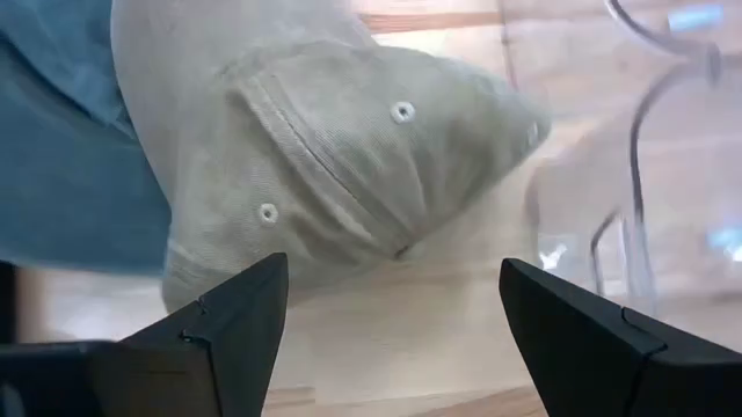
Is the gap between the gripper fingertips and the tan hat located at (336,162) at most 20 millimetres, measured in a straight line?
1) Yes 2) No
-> 2) No
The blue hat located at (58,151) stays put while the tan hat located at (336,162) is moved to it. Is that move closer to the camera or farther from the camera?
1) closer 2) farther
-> 2) farther
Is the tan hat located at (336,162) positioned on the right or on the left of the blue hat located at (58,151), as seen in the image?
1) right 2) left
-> 1) right
